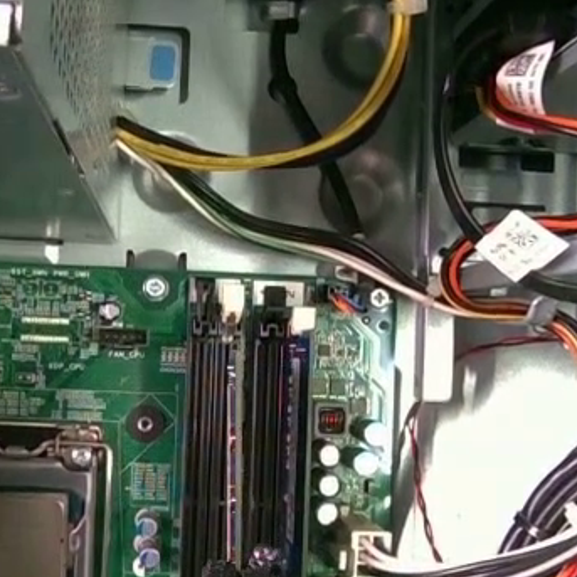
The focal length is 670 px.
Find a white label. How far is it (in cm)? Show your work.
Position in the image: (520, 244)
Edge pixels: (497, 223), (540, 266)
Apparent span = sqrt((540 - 497)^2 + (266 - 223)^2) = 61 px
Physical span ≈ 1.4 cm
Depth = focal length * physical span / apparent span = 670 * 1.4 / 61 = 15.4 cm
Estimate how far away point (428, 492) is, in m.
0.23
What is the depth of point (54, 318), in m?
0.21
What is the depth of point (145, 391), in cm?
21.4
